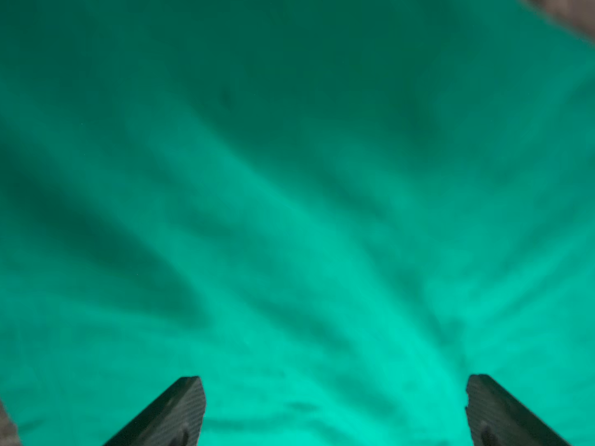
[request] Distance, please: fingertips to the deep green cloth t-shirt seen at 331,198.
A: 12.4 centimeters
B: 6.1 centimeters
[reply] B
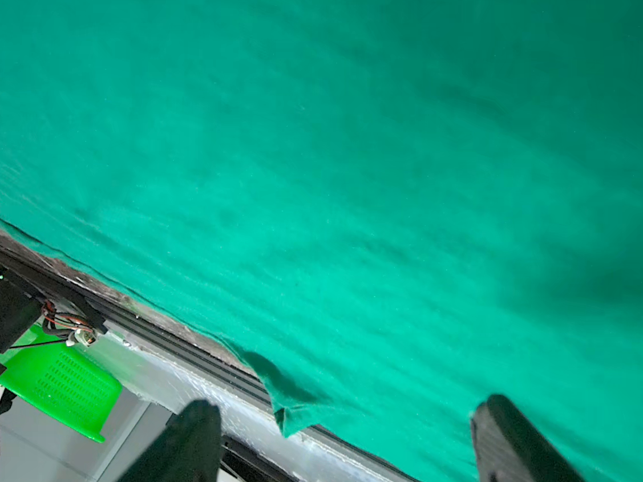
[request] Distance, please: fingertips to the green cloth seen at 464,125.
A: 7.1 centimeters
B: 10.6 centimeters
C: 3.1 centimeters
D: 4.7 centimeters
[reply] A
